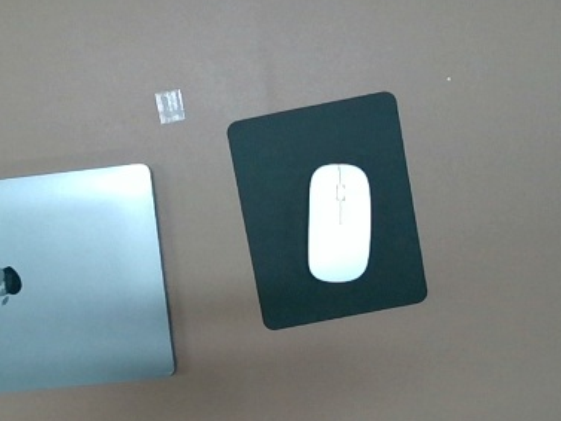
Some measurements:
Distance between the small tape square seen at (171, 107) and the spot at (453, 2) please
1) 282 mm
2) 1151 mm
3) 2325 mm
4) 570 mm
1
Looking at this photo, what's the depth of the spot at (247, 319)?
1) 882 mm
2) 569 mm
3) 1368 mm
2
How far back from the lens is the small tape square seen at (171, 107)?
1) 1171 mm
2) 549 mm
2
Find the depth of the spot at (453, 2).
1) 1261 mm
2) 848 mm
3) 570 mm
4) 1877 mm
3
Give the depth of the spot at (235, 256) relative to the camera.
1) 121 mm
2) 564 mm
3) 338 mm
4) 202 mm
2
